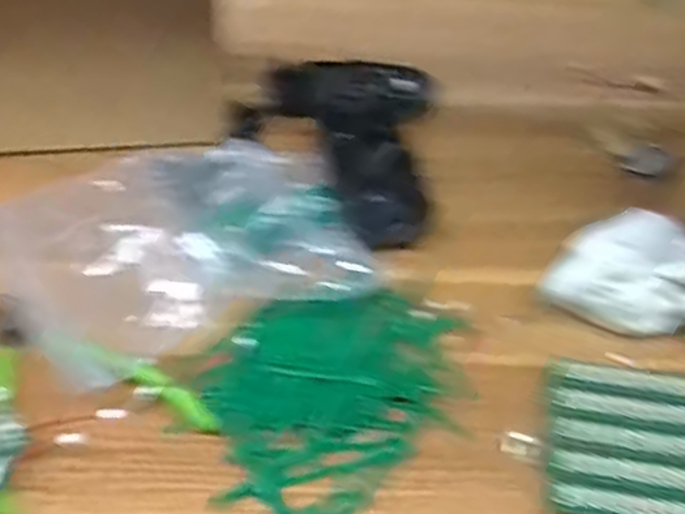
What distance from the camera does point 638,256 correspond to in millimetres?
480

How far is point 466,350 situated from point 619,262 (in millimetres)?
96

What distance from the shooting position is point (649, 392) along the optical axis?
0.448 metres

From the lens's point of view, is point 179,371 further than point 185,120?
No

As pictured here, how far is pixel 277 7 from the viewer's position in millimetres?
669

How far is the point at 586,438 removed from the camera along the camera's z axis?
1.404 ft

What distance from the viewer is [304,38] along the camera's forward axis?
2.120ft

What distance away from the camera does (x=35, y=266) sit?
0.486 meters

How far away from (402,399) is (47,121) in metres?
0.294

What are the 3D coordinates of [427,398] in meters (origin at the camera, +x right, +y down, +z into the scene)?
(0.043, 0.072, 0.451)

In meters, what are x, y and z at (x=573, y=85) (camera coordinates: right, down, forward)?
(0.166, -0.123, 0.634)

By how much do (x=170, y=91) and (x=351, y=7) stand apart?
7.69 inches

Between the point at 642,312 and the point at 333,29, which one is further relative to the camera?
the point at 333,29

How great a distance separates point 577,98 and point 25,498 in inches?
17.41

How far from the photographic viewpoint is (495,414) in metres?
0.449

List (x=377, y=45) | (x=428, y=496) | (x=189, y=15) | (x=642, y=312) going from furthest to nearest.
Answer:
(x=377, y=45), (x=189, y=15), (x=642, y=312), (x=428, y=496)

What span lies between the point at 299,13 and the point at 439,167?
19.2 centimetres

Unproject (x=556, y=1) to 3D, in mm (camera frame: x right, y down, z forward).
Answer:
(169, -201, 697)

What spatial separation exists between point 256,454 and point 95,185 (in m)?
0.196

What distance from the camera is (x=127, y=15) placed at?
1.731 feet

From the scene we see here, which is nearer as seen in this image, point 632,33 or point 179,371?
point 179,371

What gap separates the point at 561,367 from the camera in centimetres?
45.7

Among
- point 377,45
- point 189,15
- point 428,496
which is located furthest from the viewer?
point 377,45
